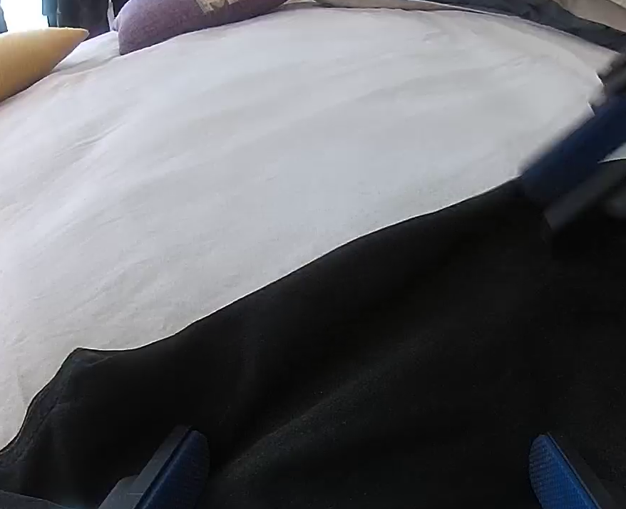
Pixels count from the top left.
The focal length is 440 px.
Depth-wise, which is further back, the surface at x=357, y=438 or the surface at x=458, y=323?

The surface at x=458, y=323.

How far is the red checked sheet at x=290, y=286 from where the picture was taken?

I don't see any red checked sheet in this image.

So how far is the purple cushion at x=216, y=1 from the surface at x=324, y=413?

87.0 centimeters.

